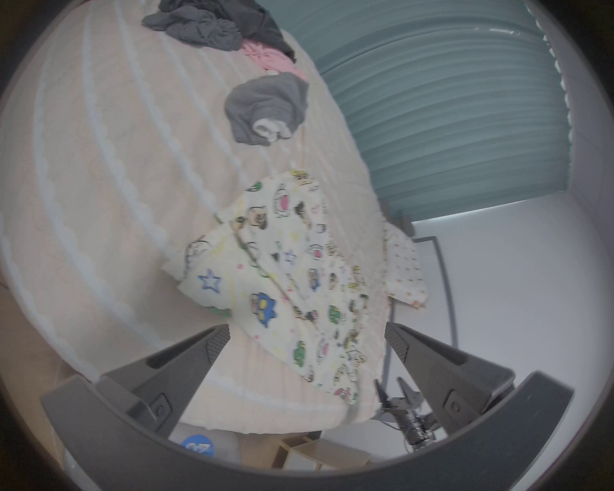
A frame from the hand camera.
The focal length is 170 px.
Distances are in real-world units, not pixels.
Pixel (x=342, y=102) and pixel (x=436, y=284) sit about 1627 mm from each other.
The camera sees pixel (x=449, y=214) at a depth of 1435 mm.
In camera coordinates, pixel (x=436, y=284) has a depth of 1043 mm.
The z-distance from the camera to pixel (x=356, y=333) is 463 mm.
Measured from the camera, the closer of pixel (x=386, y=164) and pixel (x=342, y=102) is pixel (x=342, y=102).
As the crow flies, pixel (x=386, y=164) to pixel (x=297, y=384) is 1685 mm.
